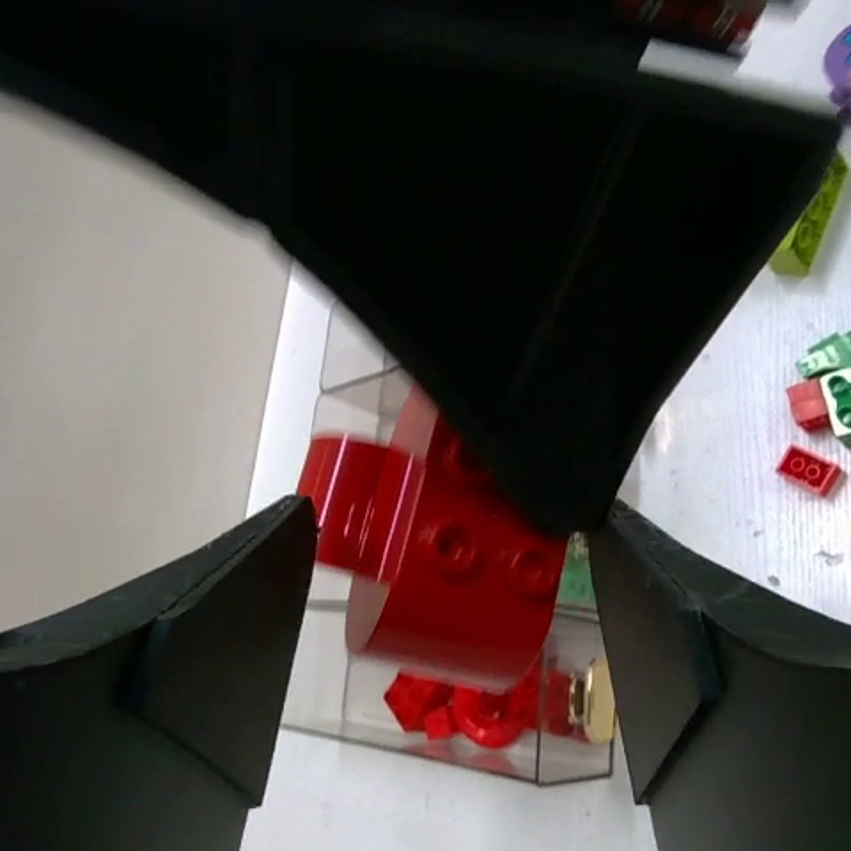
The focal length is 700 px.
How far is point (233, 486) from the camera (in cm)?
65.6
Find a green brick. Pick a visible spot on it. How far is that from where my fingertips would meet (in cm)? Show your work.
Where the fingertips would meet: at (445, 511), depth ≈ 14.9 cm
Green brick: at (793, 257), depth ≈ 35.4 cm
Forward = object depth − fingertip depth = 35.4 − 14.9 = 20.5 cm
Right of the fingertips ≈ 17.0 cm
Down from the fingertips ≈ -10.7 cm
Distance = √(forward² + right² + down²) = √(20.5² + 17.0² + (-10.7)²) = 28.7 cm
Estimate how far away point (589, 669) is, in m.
0.343
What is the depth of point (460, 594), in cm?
12.2
